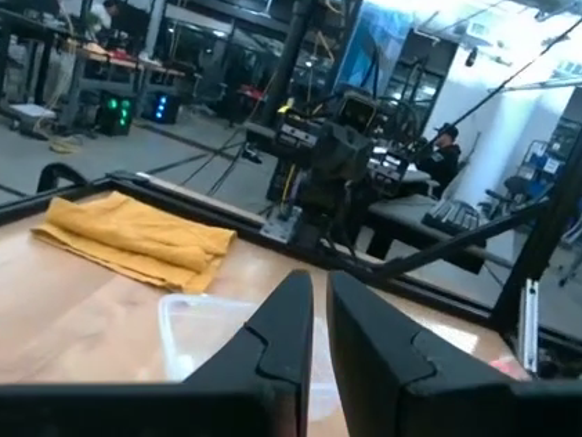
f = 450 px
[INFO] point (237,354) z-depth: 0.07 m
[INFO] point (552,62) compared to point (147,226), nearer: point (147,226)
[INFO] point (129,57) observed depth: 5.02 m
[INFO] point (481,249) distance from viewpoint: 0.99 m
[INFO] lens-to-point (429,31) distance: 4.82 m
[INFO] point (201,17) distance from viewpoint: 5.28 m
